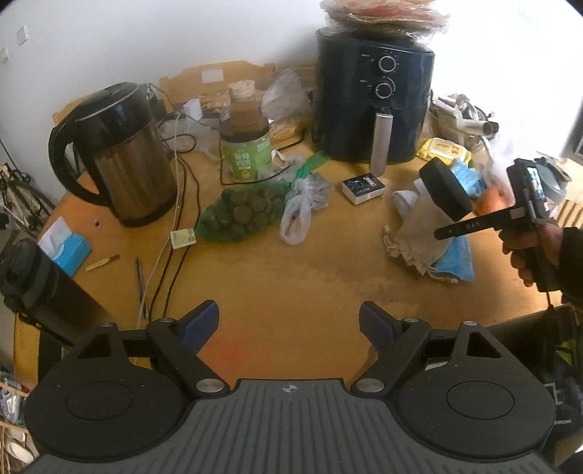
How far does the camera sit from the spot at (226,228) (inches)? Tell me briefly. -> Approximately 16.8 inches.
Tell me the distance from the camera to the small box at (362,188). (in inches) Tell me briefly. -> Somewhere near 18.8 inches.
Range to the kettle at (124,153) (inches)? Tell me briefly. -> About 14.5 inches from the camera.
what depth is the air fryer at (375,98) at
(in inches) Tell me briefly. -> Close to 16.9 inches.
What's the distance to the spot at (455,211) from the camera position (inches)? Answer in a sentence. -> I'd say 15.6 inches.
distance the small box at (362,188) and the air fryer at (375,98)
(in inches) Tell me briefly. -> Roughly 6.7 inches.
